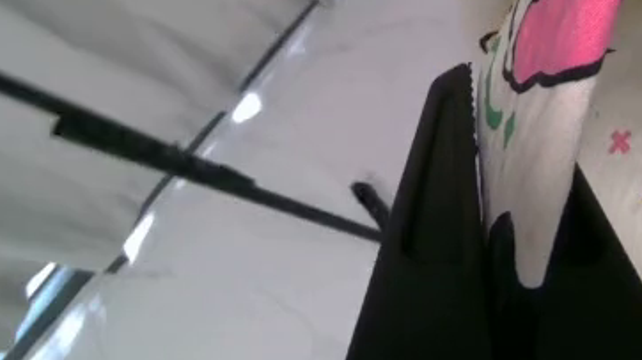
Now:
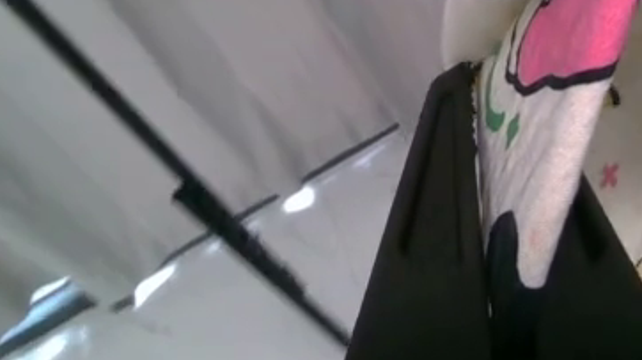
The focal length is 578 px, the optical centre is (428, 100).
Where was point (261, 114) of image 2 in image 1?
[169, 37]
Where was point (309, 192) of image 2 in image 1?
[253, 98]
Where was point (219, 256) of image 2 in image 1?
[189, 189]
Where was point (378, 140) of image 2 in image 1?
[303, 21]
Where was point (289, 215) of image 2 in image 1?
[242, 125]
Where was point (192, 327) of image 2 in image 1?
[191, 260]
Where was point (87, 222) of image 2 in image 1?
[42, 204]
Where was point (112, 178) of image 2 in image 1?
[45, 153]
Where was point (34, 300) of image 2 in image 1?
[31, 292]
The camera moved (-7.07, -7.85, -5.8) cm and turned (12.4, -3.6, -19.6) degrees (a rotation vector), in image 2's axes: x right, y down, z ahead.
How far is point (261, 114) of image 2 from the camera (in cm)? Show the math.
Same point in image 1: (169, 37)
Lens distortion: small
Without the rotation = (169, 37) rotated by (-12.4, 3.6, 19.6) degrees = (228, 86)
Disparity in x = 228 - 261 = -33 px
Pixels from centre = 228 - 428 = -200 px
Depth = (focal length · move right - pixels from centre · move ahead) / disparity = (578 · (-7.07) - (-200) · (-5.8)) / (-33) = (-4086.46 - 1160) / (-33) = -5246.46 / (-33) = 159.0 cm
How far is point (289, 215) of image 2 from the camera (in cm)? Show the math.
Same point in image 1: (242, 125)
Lens distortion: small
Without the rotation = (242, 125) rotated by (-12.4, 3.6, 19.6) degrees = (258, 190)
Disparity in x = 258 - 289 = -31 px
Pixels from centre = 258 - 428 = -170 px
Depth = (focal length · move right - pixels from centre · move ahead) / disparity = (578 · (-7.07) - (-170) · (-5.8)) / (-31) = (-4086.46 - 986) / (-31) = -5072.46 / (-31) = 163.6 cm
